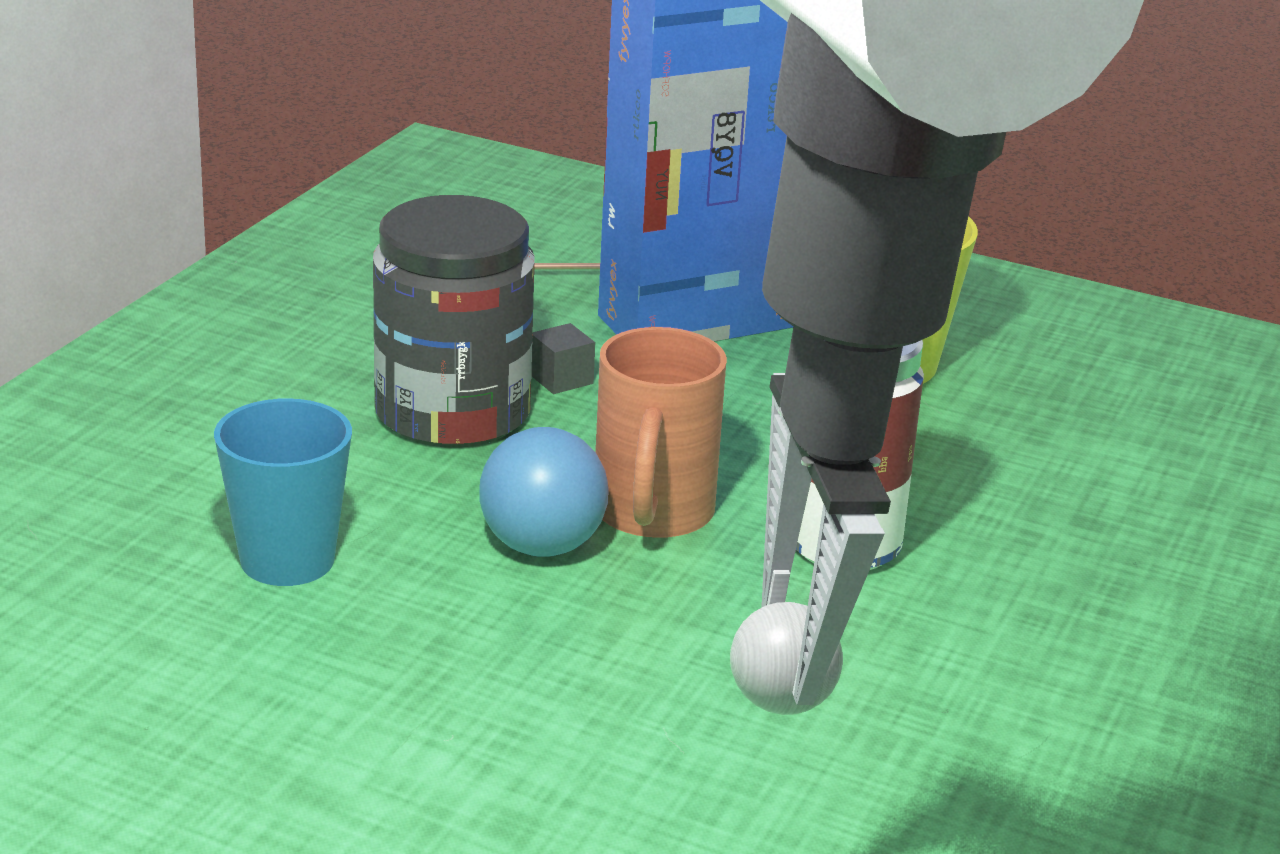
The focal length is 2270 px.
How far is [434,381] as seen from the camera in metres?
1.247

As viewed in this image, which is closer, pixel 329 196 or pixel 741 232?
pixel 741 232

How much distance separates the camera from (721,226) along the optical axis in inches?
53.58

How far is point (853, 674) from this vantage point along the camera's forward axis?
3.621ft

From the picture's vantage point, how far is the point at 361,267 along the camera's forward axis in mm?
1467

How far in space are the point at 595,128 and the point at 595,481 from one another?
298.3cm

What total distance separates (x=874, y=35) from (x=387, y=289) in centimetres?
60.7

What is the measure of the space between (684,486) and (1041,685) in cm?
21.4

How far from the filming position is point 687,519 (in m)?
1.202

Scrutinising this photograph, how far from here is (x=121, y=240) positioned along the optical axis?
68.22 inches

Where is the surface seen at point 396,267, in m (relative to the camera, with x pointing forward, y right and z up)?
(1.231, -0.132, 0.086)

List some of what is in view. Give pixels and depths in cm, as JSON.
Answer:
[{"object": "jar", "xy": [453, 320], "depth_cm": 122.7}, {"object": "mug", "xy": [660, 429], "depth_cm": 117.0}]

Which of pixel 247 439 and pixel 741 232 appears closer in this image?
pixel 247 439

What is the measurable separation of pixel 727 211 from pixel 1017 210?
258.0 centimetres

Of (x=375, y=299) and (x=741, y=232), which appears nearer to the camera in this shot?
(x=375, y=299)

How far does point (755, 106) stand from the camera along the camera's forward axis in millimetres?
1331

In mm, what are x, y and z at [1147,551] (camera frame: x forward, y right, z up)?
(1214, 271, -66)

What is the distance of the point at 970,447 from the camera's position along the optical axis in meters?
1.302
